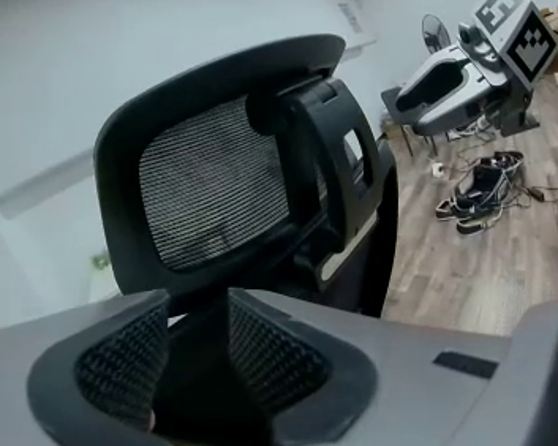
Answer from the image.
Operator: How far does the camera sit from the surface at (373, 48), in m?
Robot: Depth: 3.752 m.
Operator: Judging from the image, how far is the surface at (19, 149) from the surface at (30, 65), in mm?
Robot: Approximately 598 mm.
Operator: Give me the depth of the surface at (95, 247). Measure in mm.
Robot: The surface at (95, 247) sits about 1313 mm away.
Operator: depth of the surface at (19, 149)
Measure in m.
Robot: It's 0.812 m away.
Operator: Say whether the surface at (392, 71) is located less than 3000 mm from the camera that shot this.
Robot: No
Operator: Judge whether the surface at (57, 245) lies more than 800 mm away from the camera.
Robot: Yes
